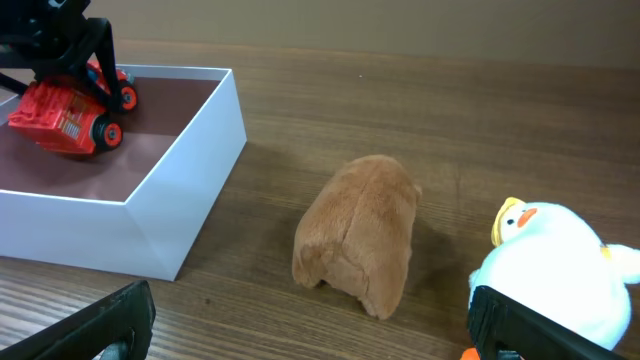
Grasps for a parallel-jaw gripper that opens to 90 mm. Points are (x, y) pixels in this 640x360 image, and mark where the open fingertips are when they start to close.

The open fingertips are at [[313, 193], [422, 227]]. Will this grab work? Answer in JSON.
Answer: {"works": true}

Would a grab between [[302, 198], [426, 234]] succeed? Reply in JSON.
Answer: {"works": true}

